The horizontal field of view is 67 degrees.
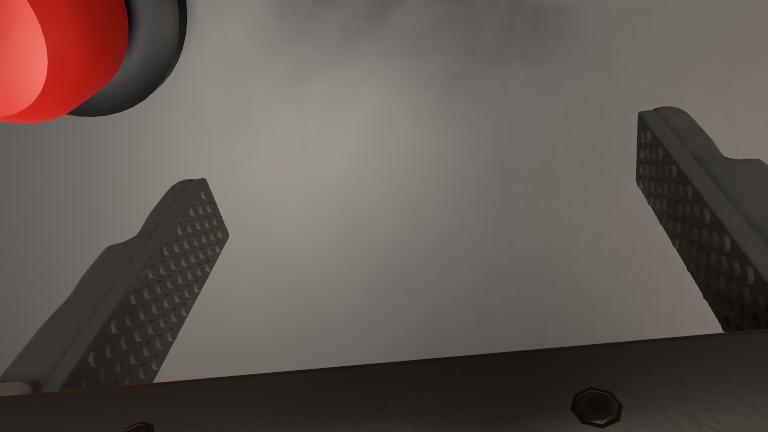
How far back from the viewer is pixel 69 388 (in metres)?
0.097

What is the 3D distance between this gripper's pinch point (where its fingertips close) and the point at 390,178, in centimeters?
9.0

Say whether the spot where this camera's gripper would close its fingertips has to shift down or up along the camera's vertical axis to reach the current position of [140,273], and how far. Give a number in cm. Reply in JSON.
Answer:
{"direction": "down", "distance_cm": 2.2}

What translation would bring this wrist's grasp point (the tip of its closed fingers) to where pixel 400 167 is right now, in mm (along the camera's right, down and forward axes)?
(-1, -10, 86)

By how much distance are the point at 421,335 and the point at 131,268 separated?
7.38 inches

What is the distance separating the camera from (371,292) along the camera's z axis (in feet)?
0.906

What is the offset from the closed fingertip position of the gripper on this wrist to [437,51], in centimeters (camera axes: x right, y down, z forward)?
(1.2, -5.1, 5.9)

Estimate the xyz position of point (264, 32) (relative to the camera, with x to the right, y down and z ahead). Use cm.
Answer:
(-4.4, -6.8, 21.3)

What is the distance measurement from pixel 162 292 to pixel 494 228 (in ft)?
0.517

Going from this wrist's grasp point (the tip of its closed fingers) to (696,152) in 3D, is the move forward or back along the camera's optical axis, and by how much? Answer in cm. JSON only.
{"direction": "back", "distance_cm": 3.6}

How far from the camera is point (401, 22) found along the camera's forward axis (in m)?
0.207

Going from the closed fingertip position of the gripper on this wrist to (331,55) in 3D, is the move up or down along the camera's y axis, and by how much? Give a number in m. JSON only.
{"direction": "up", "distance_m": 0.050}

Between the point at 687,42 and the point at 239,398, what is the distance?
20.2 cm

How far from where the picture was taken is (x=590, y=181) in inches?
9.27

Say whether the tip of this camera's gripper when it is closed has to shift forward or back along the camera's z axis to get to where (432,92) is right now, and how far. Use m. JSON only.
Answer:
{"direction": "forward", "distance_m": 0.068}

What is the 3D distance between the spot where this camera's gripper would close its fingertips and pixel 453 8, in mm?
83

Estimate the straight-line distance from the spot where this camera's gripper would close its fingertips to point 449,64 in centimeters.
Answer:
7.9

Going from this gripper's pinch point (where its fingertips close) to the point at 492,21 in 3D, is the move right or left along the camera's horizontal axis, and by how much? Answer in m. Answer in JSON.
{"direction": "right", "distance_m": 0.030}

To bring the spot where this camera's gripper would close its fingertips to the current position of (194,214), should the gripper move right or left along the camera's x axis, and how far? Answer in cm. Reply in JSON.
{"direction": "left", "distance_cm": 5.6}

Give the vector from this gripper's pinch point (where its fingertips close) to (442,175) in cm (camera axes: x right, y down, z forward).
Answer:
(1.6, -0.7, 8.7)
